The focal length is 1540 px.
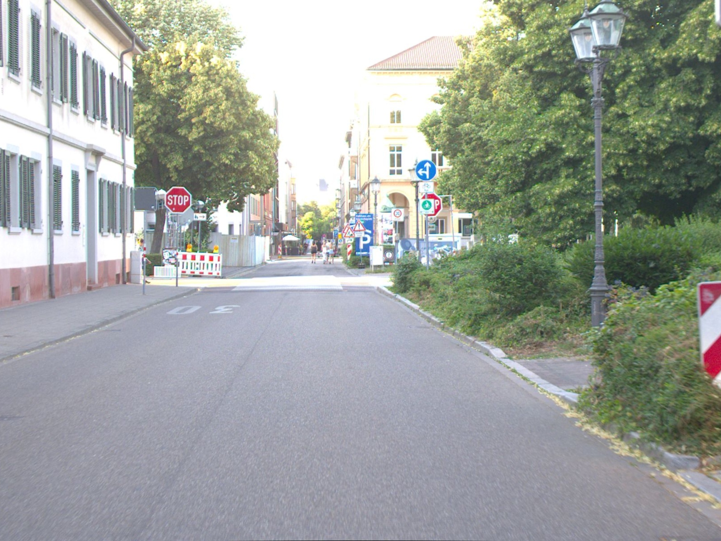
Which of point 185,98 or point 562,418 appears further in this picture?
point 185,98

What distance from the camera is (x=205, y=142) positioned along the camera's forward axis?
70.0 m

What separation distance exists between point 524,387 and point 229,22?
59597mm

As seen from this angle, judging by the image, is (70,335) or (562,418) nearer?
(562,418)

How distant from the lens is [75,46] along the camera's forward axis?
40071 mm

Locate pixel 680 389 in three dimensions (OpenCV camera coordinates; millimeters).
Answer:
(2241, 824, 10819)

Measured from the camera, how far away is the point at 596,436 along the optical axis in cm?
1242

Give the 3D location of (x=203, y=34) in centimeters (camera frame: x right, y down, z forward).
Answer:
(-741, -1106, 7297)

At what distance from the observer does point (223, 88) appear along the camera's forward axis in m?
68.8

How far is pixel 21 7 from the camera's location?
109 feet

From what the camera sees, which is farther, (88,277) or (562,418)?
(88,277)

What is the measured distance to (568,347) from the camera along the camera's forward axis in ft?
66.2

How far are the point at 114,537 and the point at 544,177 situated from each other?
3829cm

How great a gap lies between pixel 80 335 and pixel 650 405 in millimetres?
15877

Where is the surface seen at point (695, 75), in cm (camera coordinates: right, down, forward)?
(888, -515, 4101)

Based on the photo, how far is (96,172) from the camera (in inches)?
1712

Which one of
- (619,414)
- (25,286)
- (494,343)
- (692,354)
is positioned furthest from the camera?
(25,286)

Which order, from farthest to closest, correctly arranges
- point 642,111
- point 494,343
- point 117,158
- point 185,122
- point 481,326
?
point 185,122, point 117,158, point 642,111, point 481,326, point 494,343

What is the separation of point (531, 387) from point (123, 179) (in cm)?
3425

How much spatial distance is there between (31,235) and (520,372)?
18.7 metres

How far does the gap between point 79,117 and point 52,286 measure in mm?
5896

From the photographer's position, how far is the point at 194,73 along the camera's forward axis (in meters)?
70.3

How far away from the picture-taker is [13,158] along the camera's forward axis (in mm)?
32078
